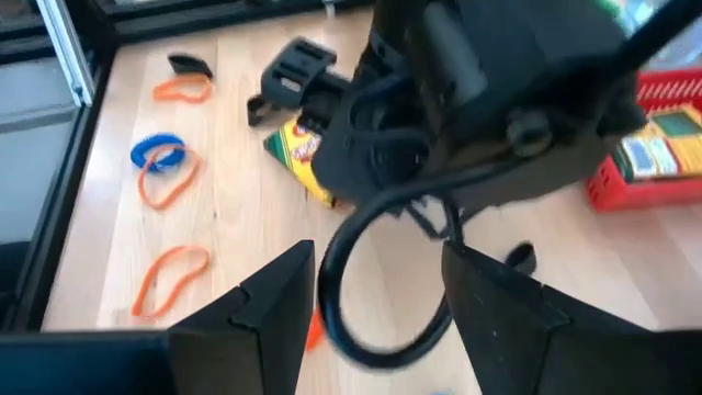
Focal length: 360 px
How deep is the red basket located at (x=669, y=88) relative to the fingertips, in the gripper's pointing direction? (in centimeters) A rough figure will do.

24

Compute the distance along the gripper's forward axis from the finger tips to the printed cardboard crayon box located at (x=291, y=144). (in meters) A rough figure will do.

0.25

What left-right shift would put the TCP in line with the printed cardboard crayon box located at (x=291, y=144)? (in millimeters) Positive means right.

-68

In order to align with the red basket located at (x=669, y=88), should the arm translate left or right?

right

